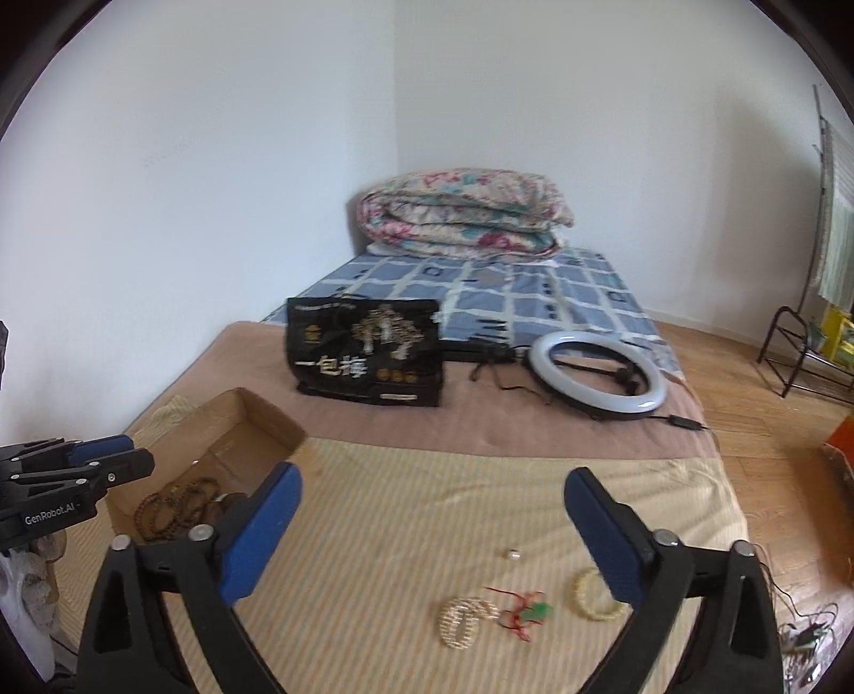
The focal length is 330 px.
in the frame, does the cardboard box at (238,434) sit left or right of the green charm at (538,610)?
left

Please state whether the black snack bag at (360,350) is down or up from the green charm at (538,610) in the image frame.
up

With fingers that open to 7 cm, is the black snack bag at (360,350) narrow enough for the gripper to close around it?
no

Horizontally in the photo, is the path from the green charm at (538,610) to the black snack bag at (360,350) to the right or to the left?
left

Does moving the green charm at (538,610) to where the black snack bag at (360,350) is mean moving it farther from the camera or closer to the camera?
farther

